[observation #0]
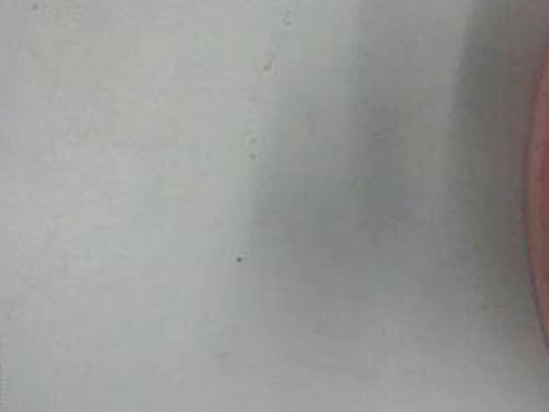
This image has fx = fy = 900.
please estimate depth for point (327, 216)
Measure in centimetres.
Looks like 21.5 centimeters.
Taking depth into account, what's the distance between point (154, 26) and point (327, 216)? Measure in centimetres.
About 6.1 centimeters.
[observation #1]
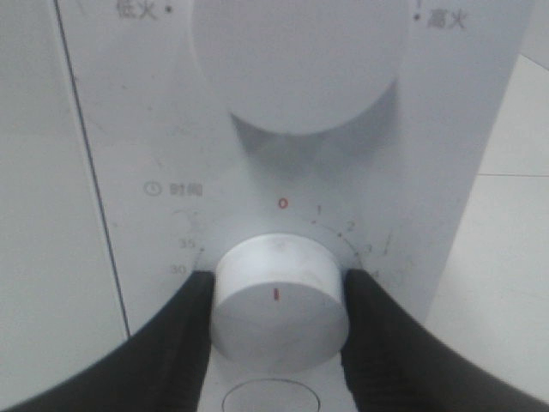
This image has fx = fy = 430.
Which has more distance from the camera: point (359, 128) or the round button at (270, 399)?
The round button at (270, 399), it's more distant.
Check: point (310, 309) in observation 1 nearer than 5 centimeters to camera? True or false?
false
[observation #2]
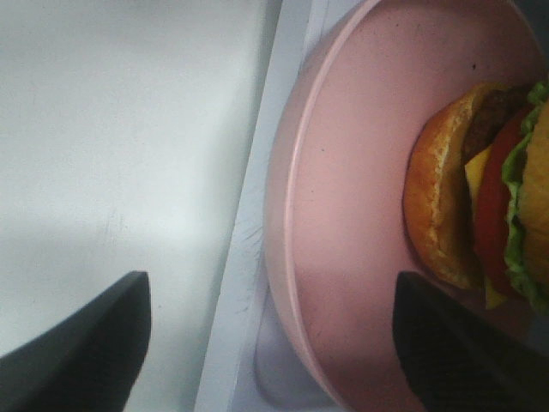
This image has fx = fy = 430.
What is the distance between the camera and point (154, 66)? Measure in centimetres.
I'd estimate 19.8 centimeters.
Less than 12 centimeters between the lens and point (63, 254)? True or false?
false
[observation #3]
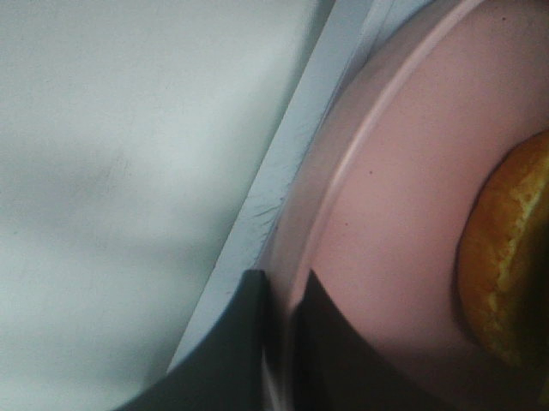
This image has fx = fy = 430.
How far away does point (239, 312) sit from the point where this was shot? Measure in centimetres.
The depth is 9.1 centimeters.
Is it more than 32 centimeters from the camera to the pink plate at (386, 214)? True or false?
false
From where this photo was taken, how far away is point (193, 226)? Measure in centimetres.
Depth: 20.5 centimeters.
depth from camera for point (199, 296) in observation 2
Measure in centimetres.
Roughly 22.1 centimeters.
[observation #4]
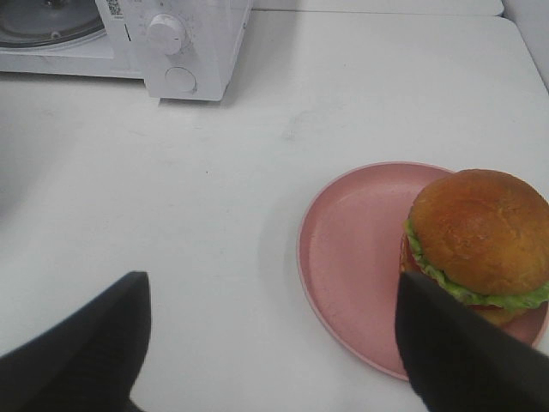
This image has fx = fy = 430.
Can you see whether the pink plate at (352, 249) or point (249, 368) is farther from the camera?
The pink plate at (352, 249) is the more distant one.
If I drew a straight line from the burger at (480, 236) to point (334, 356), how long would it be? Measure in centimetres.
14.2 centimeters or so.
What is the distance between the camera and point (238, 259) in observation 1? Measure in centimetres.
The camera is 11.1 centimeters from point (238, 259) in observation 1.
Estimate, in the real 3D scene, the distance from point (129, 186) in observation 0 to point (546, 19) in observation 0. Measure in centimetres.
Just about 10.6 centimeters.
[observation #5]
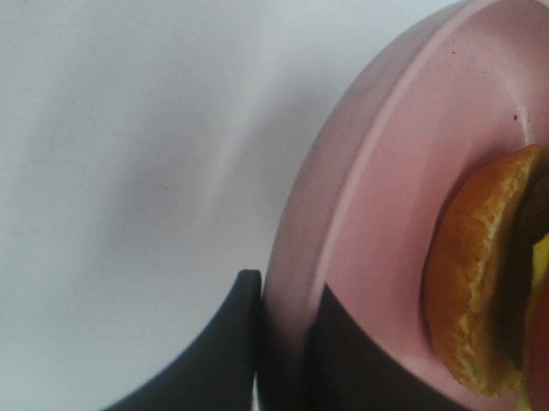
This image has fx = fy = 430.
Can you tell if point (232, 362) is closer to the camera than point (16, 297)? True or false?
true
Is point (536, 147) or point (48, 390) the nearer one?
It looks like point (536, 147) is nearer.
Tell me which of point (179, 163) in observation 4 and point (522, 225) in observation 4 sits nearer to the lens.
Point (522, 225) in observation 4, I think.
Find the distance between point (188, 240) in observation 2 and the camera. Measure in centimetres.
Approximately 21.5 centimeters.
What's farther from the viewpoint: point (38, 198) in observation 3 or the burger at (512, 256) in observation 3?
Farther: point (38, 198) in observation 3
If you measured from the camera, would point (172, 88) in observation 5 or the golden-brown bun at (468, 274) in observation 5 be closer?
The nearer one is the golden-brown bun at (468, 274) in observation 5.
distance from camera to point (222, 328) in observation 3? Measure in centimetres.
Its depth is about 8.4 centimeters.
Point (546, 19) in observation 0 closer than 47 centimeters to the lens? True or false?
true
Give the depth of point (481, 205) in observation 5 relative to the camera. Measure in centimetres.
15.4 centimeters.
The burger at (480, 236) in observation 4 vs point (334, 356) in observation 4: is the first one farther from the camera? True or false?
false
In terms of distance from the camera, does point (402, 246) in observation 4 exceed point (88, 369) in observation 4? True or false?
true
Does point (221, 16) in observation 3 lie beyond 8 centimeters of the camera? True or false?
true
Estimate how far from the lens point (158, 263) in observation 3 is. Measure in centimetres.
The depth is 20.2 centimeters.
